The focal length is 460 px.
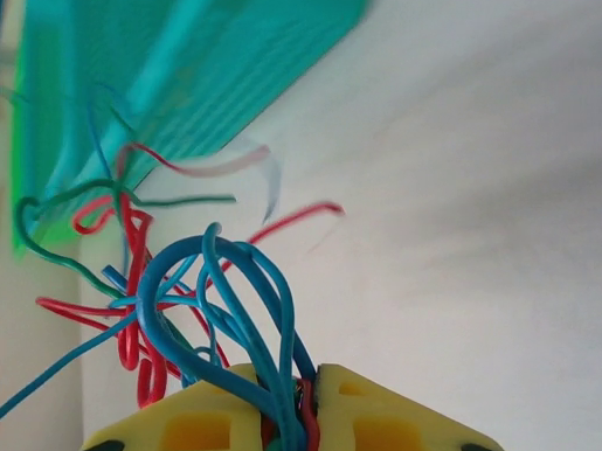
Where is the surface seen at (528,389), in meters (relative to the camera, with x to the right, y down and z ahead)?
(0.082, 0.059, 0.167)

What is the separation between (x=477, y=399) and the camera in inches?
7.21

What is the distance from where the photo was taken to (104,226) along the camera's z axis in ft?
2.14

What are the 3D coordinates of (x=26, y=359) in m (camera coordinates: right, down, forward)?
(-0.451, 0.220, 0.733)

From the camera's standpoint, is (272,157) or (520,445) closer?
(520,445)

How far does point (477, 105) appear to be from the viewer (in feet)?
0.61

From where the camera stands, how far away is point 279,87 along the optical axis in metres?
0.28

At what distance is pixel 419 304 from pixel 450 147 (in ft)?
0.23

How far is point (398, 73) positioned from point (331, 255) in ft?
0.33

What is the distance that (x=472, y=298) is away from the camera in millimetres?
186

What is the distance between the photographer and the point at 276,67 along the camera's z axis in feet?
0.84

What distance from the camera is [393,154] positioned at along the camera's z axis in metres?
0.22

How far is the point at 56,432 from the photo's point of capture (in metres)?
0.73

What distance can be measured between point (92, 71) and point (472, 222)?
1.040ft

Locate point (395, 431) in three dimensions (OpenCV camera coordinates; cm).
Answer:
(1.5, 3.2, 7.3)

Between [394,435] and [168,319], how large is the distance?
398 millimetres

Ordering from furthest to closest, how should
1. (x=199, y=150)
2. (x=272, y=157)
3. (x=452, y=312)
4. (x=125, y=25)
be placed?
(x=125, y=25), (x=199, y=150), (x=272, y=157), (x=452, y=312)

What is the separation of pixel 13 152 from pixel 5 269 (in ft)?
0.69

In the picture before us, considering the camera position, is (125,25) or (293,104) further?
(125,25)

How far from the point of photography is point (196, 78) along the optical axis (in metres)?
0.23

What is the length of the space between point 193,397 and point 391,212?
162 millimetres

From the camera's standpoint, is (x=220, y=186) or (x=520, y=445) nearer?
(x=520, y=445)

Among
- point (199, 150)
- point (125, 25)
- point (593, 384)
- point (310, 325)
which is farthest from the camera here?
point (125, 25)
